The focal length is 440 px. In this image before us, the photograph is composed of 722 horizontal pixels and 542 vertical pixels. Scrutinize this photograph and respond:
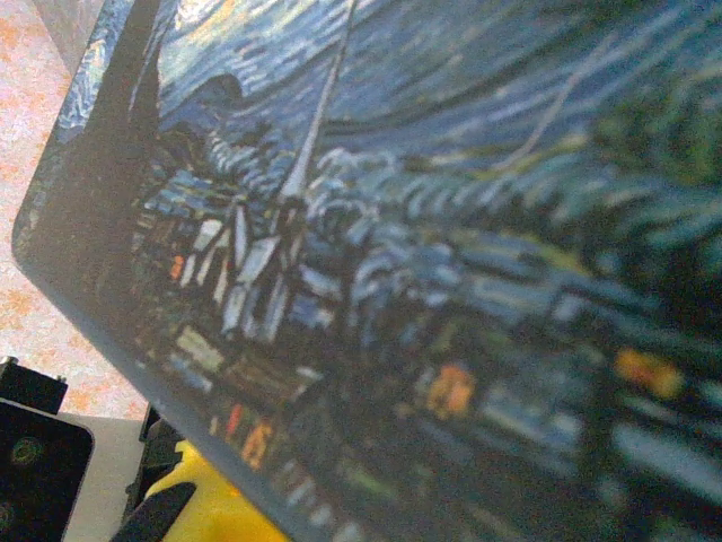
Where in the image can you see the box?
(451, 226)

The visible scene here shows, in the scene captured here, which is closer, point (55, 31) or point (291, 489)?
point (291, 489)

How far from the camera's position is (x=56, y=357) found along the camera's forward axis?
1.783 feet

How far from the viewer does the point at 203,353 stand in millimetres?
68

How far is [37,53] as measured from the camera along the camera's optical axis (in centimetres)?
52.0

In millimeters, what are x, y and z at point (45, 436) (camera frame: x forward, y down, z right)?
(140, 54, -103)

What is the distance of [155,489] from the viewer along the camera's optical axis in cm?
6.3

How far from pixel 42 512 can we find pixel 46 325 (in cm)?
49.7

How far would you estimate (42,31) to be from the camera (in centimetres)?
52.2

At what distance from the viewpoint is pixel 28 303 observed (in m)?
0.523

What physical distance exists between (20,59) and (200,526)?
0.656 meters

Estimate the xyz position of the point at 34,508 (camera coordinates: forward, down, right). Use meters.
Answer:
(0.133, 0.073, -0.100)

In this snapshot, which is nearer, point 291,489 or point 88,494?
point 291,489

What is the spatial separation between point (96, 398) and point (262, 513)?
0.632 metres

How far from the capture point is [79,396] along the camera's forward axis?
561 mm

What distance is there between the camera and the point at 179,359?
70mm
